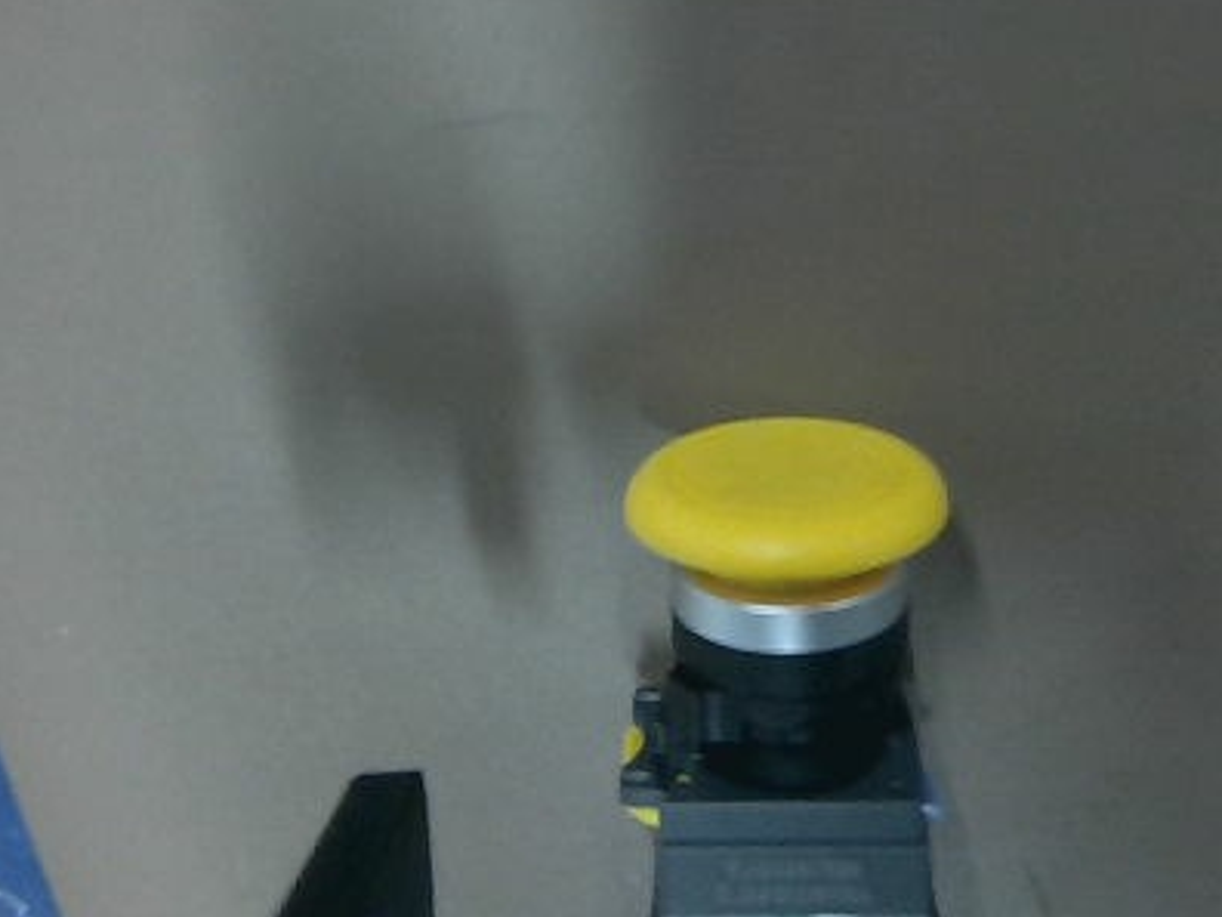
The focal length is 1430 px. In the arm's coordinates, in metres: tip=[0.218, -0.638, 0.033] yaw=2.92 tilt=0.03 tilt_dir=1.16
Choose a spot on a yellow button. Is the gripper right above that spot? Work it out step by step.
Yellow button: pixel (766, 501)
Where the gripper would land: (849, 763)
Error right in the picture: about -0.009 m
Error up in the picture: about 0.033 m
Picture right, in the arm's axes = (cos(yaw), sin(yaw)) = (cos(2.92), sin(2.92)) = (-0.976, 0.220)
Picture up, in the arm's axes = (-sin(yaw), cos(yaw)) = (-0.220, -0.976)
Move = error right * picture right + error up * picture up = -0.009 * (-0.976, 0.220) + 0.033 * (-0.220, -0.976) = (0.002, -0.034) m
Goal = tip + move = (0.218, -0.638) + (0.002, -0.034) = (0.220, -0.672) m
Distance to move = sqrt(0.002^2 + (-0.034)^2) = 0.034 m
Lined up (within 0.02 m)? 0.034 >= 0.02, so no
